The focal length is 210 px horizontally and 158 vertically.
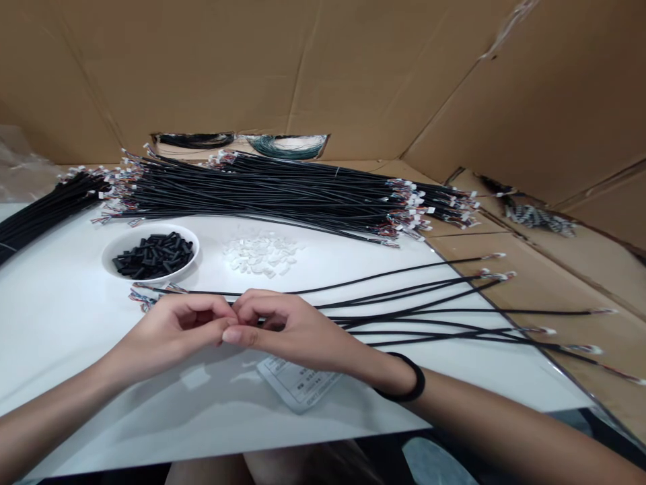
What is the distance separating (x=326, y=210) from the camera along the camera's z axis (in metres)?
0.399

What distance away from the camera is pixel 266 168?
0.463 m

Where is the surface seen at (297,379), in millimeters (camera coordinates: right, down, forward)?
(-24, 172, 207)

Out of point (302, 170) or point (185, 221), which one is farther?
point (302, 170)

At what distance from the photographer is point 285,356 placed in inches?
6.38

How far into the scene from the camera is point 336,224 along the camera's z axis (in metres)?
0.404

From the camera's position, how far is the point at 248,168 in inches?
17.73

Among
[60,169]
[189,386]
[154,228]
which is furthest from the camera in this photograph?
[60,169]

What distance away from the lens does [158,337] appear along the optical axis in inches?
4.94

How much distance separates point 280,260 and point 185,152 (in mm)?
464

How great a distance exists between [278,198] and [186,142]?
413mm

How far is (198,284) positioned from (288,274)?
0.126m

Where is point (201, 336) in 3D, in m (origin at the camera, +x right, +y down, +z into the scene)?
(-0.085, 0.092, 0.136)

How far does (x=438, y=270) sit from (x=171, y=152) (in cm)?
64.6

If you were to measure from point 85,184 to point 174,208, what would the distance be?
16.7cm

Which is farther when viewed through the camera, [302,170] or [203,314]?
[302,170]

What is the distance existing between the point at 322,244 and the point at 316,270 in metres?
0.064

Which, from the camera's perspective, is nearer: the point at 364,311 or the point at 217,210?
the point at 364,311

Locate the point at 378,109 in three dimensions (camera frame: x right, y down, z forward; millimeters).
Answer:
(110, -378, 521)

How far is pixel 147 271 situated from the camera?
0.212 metres

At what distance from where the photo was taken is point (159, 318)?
0.136 m

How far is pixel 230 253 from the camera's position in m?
0.296

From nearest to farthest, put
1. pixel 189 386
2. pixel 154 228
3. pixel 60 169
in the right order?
pixel 189 386 → pixel 154 228 → pixel 60 169
